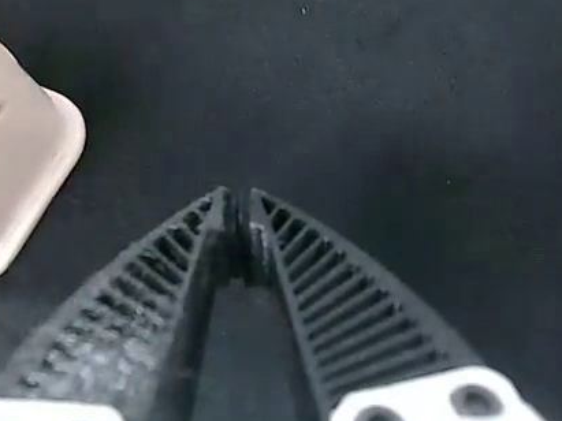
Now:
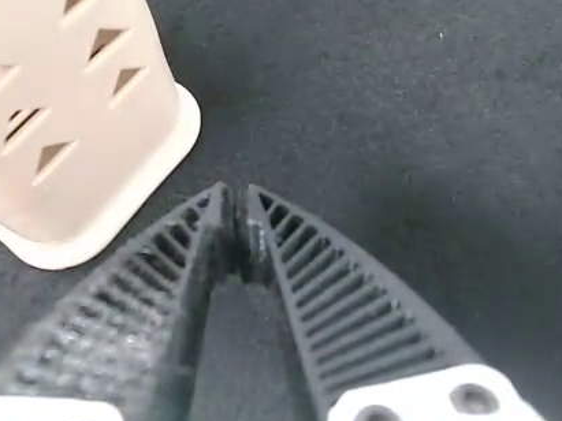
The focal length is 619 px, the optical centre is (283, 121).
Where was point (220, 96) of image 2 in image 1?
[98, 97]
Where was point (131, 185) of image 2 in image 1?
[24, 201]
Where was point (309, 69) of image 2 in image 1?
[182, 58]
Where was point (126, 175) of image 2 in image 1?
[16, 195]
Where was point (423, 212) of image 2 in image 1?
[298, 182]
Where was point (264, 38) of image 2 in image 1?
[135, 33]
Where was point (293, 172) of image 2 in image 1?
[178, 163]
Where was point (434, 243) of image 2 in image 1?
[310, 209]
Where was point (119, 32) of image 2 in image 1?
out of view
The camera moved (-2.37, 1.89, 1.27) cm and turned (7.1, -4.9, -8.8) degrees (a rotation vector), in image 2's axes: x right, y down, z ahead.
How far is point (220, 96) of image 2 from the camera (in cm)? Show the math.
Match in image 1: (98, 97)
Lens distortion: small
Without the rotation = (98, 97) rotated by (-7.1, 4.9, 8.8) degrees = (154, 150)
Parallax in x = 154 - 220 = -66 px
Pixels from centre = 154 - 283 = -129 px
Depth = (focal length * move right - pixels from centre * move ahead) / parallax = (619 * (-2.37) - (-129) * 1.27) / (-66) = (-1467.03 - (-163.83)) / (-66) = -1303.2 / (-66) = 19.7 cm
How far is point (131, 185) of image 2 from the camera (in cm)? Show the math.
Match in image 1: (24, 201)
Lens distortion: small
Without the rotation = (24, 201) rotated by (-7.1, 4.9, 8.8) degrees = (65, 240)
Parallax in x = 65 - 131 = -66 px
Pixels from centre = 65 - 283 = -218 px
Depth = (focal length * move right - pixels from centre * move ahead) / parallax = (619 * (-2.37) - (-218) * 1.27) / (-66) = (-1467.03 - (-276.86)) / (-66) = -1190.17 / (-66) = 18.0 cm
